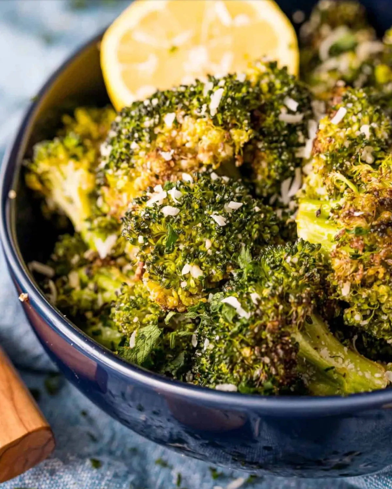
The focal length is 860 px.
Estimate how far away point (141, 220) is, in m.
0.23
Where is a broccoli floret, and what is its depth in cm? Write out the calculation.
Position in the image: (208, 133)
Endpoints: (101, 164), (310, 104)
Span in pixels = sqrt((310 - 101)^2 + (164 - 104)^2) = 217 px
Actual span ≈ 6.5 cm
Depth = focal length * actual span / span in pixels = 860 * 6.5 / 217 = 25.8 cm
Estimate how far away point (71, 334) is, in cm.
23.2
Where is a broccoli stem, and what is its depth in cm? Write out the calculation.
Position in the image: (334, 364)
Endpoints: (294, 335), (382, 388)
Span in pixels = sqrt((382 - 294)^2 + (388 - 335)^2) = 103 px
Actual span ≈ 2.7 cm
Depth = focal length * actual span / span in pixels = 860 * 2.7 / 103 = 22.5 cm
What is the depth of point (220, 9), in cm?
31.2
